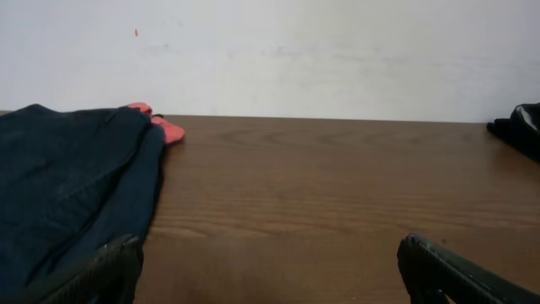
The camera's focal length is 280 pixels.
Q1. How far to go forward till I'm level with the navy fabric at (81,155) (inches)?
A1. About 10 in.

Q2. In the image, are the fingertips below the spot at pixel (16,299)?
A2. No.

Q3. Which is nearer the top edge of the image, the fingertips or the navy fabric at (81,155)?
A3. The navy fabric at (81,155) is nearer the top of the image than the fingertips.

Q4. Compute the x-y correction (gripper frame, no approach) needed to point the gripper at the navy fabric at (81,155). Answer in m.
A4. Move 0.26 m left and 0.09 m down.

